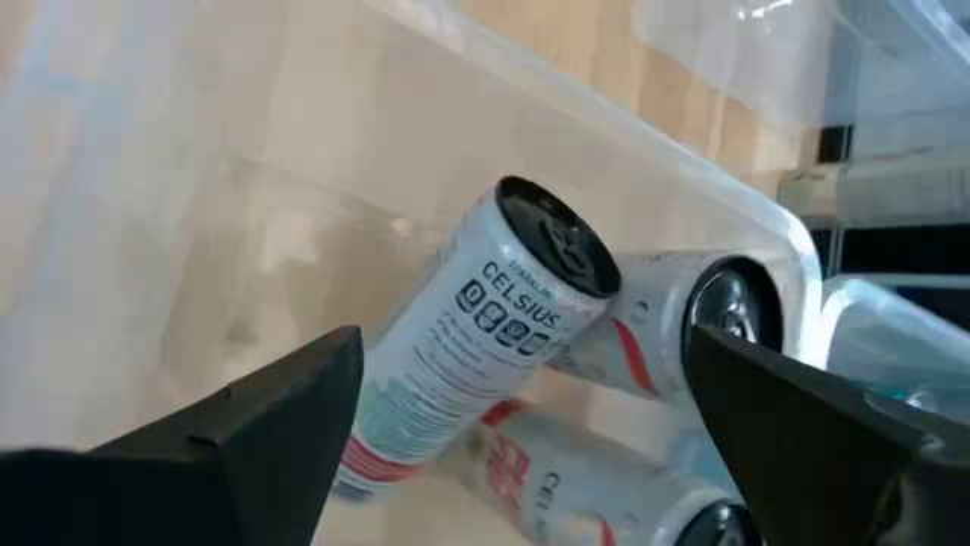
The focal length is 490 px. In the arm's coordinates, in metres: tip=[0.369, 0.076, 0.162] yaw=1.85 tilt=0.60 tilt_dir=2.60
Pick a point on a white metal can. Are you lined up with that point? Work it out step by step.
White metal can: pixel (455, 357)
Spot straight below the gripper: (421, 328)
Gap right in the picture: about 0.011 m
Gap up in the picture: about -0.010 m
Picture right, in the arm's axes = (cos(yaw), sin(yaw)) = (cos(1.85), sin(1.85)) = (-0.276, 0.961)
Picture up, in the arm's axes = (-sin(yaw), cos(yaw)) = (-0.961, -0.276)
Move = gap right * picture right + gap up * picture up = 0.011 * (-0.276, 0.961) + (-0.010) * (-0.961, -0.276) = (0.007, 0.013) m
Target = tip + move = (0.369, 0.076) + (0.007, 0.013) = (0.376, 0.089) m
Distance to move = sqrt(0.007^2 + 0.013^2) = 0.015 m
Lined up (within 0.02 m)? 0.015 < 0.02, so yes
